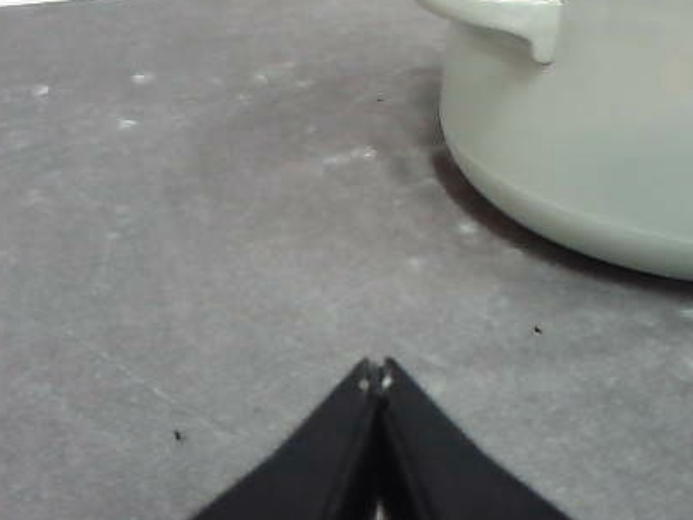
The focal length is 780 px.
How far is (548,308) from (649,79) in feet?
0.340

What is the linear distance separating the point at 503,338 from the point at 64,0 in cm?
54.8

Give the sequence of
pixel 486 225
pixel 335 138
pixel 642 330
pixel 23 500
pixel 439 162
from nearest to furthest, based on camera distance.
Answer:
pixel 23 500, pixel 642 330, pixel 486 225, pixel 439 162, pixel 335 138

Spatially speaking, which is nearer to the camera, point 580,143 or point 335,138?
point 580,143

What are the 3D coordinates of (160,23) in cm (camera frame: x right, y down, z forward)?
(-15.0, -19.2, 63.1)

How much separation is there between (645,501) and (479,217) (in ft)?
0.564

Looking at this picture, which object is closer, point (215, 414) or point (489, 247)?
point (215, 414)

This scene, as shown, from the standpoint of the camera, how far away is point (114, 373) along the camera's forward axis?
12.00 inches

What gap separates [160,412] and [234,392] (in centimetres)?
2.7

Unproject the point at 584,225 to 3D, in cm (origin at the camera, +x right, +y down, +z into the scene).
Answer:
(10.0, -1.4, 32.3)

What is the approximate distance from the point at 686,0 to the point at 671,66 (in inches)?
0.90

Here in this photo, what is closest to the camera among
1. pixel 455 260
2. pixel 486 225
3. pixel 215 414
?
pixel 215 414

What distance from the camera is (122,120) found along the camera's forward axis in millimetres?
484

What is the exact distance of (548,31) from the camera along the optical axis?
0.289 meters

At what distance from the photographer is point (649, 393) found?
28.9 centimetres

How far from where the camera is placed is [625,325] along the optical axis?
32.0cm

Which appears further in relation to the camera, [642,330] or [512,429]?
[642,330]

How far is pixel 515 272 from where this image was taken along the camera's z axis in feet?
1.150

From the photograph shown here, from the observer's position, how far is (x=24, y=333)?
325 millimetres

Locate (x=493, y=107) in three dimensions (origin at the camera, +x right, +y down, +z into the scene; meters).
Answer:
(0.064, -0.066, 0.333)

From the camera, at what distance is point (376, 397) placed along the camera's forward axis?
0.114m

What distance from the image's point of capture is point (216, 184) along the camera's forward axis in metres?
0.419

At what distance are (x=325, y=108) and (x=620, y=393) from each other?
277 millimetres
